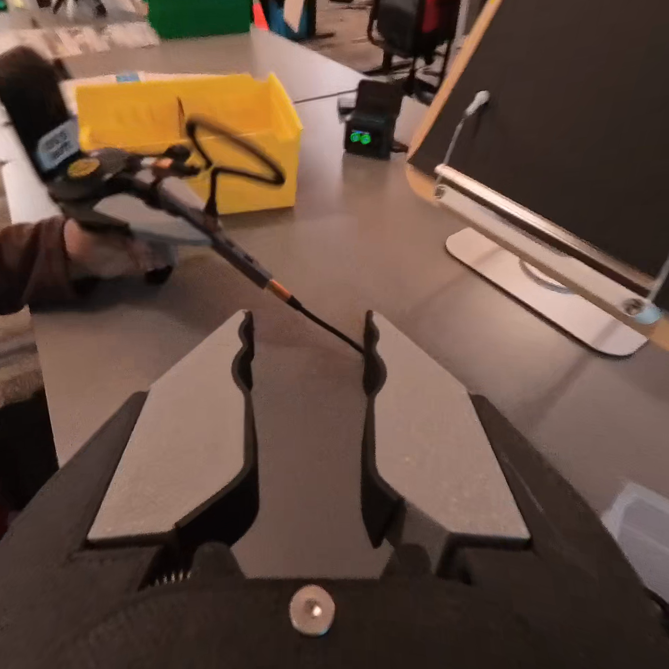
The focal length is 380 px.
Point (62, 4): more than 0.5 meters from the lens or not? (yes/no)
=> Yes
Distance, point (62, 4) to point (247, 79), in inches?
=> Just about 51.9 inches.
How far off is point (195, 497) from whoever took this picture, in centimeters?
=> The depth is 6.5 centimeters.
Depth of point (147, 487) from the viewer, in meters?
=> It's about 0.066 meters away.
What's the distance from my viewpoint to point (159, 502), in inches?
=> I'd estimate 2.5 inches.
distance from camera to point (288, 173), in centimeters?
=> 48.1 centimeters or so.
